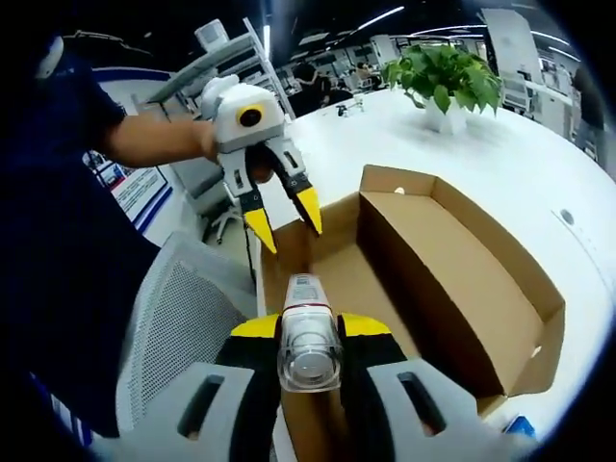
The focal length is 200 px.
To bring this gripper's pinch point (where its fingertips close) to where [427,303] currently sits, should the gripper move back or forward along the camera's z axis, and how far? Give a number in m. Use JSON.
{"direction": "forward", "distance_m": 0.042}

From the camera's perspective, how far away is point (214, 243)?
2036mm

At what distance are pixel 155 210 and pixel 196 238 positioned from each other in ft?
1.941

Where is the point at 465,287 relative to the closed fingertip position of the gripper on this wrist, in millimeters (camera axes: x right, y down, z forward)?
(126, -3, 6)

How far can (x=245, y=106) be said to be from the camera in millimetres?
161

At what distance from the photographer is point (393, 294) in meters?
0.236

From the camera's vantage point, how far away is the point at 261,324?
9.2 centimetres

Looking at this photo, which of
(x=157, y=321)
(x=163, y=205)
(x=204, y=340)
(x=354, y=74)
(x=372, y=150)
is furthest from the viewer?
(x=354, y=74)

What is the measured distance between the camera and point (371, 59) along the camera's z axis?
443.1 cm

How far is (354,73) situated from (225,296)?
21.544 ft

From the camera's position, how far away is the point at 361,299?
25.0cm

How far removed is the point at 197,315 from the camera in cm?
24.5

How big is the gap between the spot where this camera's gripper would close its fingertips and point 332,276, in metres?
0.170

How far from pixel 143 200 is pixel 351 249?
185.5 cm

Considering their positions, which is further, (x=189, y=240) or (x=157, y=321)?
(x=189, y=240)

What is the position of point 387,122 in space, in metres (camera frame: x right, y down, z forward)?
(0.316, -0.424, 0.697)

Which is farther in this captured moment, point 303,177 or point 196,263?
point 196,263

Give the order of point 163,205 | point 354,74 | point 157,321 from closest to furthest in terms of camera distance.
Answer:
1. point 157,321
2. point 163,205
3. point 354,74

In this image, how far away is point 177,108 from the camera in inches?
81.86

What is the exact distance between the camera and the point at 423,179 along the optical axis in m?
0.282

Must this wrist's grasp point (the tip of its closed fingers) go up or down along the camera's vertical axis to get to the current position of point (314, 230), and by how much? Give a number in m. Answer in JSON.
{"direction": "up", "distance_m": 0.052}

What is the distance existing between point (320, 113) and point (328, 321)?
4.889 ft

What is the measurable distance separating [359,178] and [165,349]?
50.4cm

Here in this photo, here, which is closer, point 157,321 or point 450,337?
point 450,337

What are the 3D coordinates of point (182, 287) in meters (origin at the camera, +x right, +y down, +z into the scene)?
(-0.189, 0.089, 0.251)

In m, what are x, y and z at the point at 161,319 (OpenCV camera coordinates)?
(-0.198, 0.123, 0.197)

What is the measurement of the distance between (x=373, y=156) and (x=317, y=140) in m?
0.373
